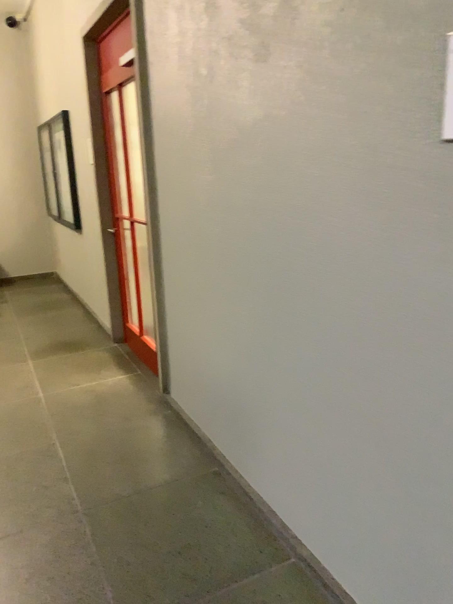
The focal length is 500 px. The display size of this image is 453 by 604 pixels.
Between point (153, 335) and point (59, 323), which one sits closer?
point (153, 335)

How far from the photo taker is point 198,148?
2.26m

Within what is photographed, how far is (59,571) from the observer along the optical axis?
6.16ft

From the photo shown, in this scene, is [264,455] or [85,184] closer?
[264,455]

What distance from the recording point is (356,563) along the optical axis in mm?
1595

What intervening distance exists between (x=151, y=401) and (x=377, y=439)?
2038 mm

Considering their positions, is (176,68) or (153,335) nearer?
(176,68)

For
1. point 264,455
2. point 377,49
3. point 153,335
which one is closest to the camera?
point 377,49

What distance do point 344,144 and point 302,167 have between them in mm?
212

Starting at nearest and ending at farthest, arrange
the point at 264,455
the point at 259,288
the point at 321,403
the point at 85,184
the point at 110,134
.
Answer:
1. the point at 321,403
2. the point at 259,288
3. the point at 264,455
4. the point at 110,134
5. the point at 85,184

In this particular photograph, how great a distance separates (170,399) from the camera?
10.4 feet

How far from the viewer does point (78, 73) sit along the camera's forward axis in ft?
14.9

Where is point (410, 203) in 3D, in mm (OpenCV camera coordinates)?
(443, -221, 1197)

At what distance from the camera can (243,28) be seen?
1.77 m

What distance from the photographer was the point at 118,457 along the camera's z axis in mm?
2592

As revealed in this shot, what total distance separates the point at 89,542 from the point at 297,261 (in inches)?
55.2

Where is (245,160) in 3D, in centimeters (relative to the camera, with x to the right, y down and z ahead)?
(7, -51, 188)

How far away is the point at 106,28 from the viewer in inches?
140

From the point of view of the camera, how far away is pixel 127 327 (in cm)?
402

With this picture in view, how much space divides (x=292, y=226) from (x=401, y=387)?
2.08 ft

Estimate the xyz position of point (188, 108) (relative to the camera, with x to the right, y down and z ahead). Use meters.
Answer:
(-0.17, -0.86, 2.29)

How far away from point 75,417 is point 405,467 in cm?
220

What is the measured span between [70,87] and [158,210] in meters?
2.68
